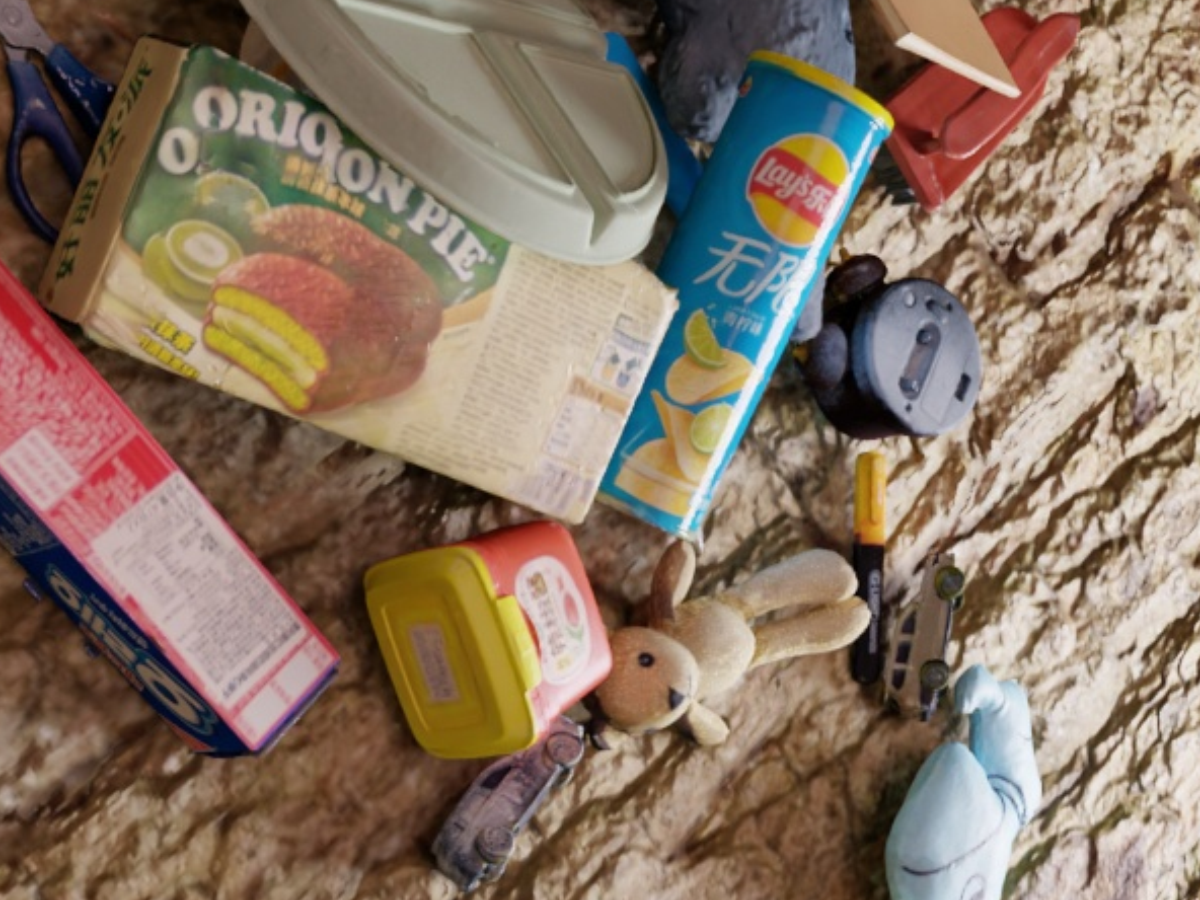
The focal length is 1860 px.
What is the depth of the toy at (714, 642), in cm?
88.4
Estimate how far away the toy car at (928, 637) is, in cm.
98.6
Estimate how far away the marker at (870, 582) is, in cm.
98.1
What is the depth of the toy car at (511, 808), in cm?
82.1
